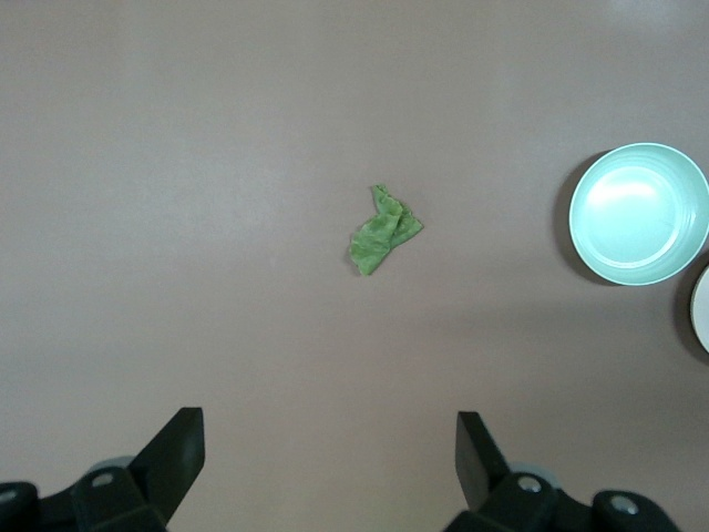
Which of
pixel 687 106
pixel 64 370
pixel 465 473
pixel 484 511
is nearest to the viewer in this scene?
pixel 484 511

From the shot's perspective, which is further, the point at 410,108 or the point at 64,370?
the point at 64,370

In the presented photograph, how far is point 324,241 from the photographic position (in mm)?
630

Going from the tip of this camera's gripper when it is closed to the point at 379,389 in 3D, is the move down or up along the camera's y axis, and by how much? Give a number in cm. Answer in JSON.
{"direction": "down", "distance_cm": 11.8}

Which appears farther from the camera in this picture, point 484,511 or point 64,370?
point 64,370

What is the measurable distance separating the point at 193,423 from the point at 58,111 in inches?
26.29

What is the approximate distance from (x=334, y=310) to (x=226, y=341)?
17.0cm

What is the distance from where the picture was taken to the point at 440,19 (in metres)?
0.59

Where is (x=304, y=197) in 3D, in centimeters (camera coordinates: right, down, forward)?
(-7.8, -10.6, 62.4)

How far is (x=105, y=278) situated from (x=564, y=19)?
29.90 inches

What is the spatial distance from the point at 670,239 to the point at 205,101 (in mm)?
698

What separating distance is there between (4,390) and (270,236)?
0.48 metres

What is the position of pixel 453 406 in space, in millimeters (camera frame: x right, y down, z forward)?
(146, 206, 653)

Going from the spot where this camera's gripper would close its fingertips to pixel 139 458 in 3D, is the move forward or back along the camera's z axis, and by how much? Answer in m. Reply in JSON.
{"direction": "back", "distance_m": 0.047}

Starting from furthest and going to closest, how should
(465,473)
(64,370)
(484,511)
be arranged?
(64,370) > (465,473) > (484,511)

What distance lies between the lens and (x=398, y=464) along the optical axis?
0.66m

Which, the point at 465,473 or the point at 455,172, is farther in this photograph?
the point at 455,172

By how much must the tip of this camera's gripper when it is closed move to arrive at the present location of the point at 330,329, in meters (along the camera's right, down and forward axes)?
(-0.031, 0.026, 0.479)

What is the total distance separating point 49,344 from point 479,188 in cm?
68.8

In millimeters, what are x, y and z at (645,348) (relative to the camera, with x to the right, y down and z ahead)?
(433, 117, 641)

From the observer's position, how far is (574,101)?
23.83 inches

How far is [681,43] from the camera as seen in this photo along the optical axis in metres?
0.59

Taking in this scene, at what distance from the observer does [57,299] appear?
2.109 ft

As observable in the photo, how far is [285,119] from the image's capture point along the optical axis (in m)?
0.61

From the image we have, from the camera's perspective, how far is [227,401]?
0.66 meters

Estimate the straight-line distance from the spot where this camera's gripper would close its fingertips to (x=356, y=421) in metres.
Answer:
0.52

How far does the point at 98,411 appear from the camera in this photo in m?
0.66
